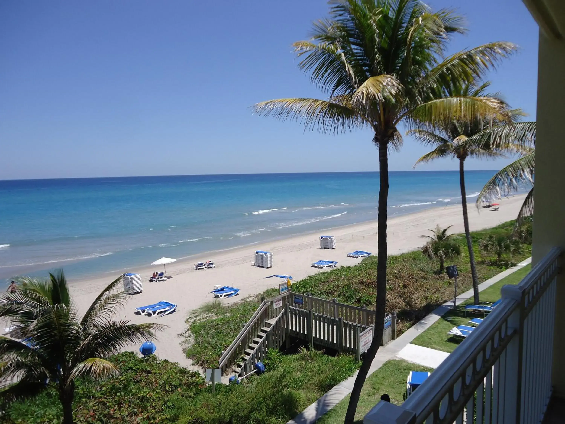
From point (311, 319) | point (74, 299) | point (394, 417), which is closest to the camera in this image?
point (394, 417)

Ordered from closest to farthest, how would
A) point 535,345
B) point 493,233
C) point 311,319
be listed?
point 535,345 → point 311,319 → point 493,233

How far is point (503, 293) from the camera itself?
220 centimetres

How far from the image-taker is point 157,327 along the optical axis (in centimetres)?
759

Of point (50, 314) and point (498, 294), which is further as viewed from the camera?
point (498, 294)

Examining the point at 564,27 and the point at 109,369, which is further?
the point at 109,369

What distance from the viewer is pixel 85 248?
3391cm

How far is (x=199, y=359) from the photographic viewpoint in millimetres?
11562

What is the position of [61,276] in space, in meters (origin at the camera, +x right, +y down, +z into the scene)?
(-4.08, 1.18, 7.07)

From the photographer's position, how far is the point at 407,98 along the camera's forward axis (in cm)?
645

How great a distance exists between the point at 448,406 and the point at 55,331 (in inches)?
259

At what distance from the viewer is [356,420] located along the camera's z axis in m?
6.71

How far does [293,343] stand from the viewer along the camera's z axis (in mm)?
11484

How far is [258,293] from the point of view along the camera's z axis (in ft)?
63.3

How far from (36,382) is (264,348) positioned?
5.90 m

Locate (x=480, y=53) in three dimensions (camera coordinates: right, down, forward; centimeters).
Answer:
(308, -245, 596)

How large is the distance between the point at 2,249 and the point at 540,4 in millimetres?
42009

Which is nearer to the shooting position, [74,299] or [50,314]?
[50,314]

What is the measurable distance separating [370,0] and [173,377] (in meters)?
8.87

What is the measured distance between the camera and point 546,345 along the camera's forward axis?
10.6ft

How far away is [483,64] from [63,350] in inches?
328

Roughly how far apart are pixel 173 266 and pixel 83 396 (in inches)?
733

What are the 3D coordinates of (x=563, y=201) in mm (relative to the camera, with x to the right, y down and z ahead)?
(2715, -103, 3699)
